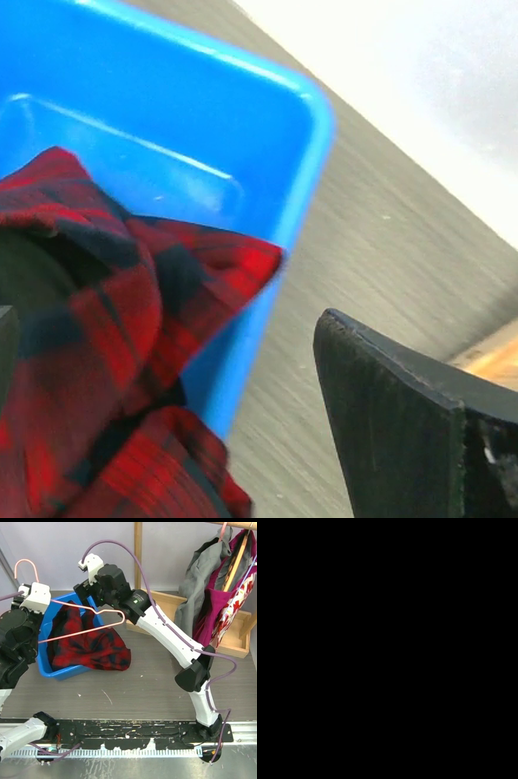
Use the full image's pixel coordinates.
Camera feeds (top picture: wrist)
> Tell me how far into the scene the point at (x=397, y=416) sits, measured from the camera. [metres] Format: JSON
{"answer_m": 0.101}
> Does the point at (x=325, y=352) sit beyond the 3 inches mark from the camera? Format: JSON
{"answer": true}
